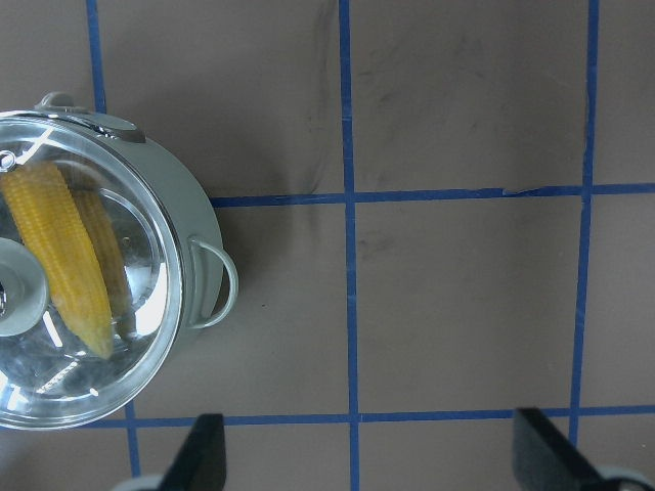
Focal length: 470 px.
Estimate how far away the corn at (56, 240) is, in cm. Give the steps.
Real span ≈ 16.9 cm
Endpoints: (23, 166), (109, 355)
Span in pixels = √((109 − 23)² + (355 − 166)²) = 208 px
Distance = focal length × real span / span in pixels = 470 × 16.9 / 208 = 38.2 cm
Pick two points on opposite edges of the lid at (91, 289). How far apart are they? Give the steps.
Real span ≈ 21.9 cm
Endpoints: (91, 136), (91, 419)
Span in pixels = 419 − 136 = 283 px
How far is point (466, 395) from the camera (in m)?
0.507
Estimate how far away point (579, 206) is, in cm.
47.4
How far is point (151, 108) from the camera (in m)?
0.464
